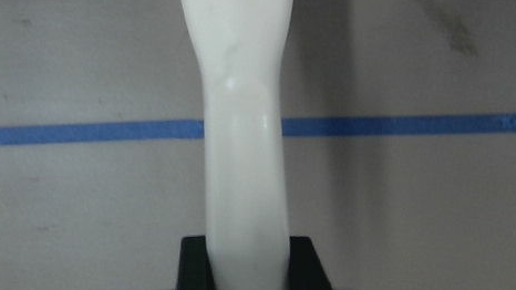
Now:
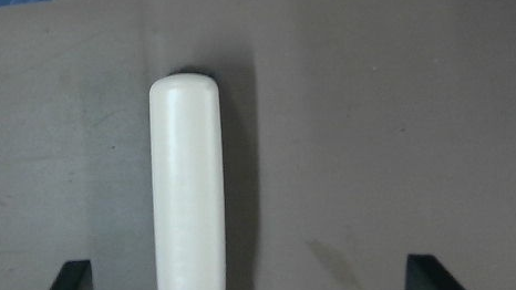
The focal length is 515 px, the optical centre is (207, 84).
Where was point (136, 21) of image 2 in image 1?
out of view
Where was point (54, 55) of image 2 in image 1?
out of view
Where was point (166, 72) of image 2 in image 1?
out of view
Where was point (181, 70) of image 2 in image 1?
out of view
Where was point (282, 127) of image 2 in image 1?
out of view
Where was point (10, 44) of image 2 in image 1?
out of view
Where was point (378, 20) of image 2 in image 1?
out of view
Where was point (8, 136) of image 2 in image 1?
out of view
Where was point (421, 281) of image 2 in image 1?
on the gripper
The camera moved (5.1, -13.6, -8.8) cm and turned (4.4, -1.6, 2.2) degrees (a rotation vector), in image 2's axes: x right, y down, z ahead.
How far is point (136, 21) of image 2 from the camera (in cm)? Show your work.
Same point in image 1: out of view, so can't triangulate
Depth by eye: about 34.2 cm
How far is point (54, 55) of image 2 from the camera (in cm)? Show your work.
Same point in image 1: out of view, so can't triangulate
Depth by eye: about 34.6 cm
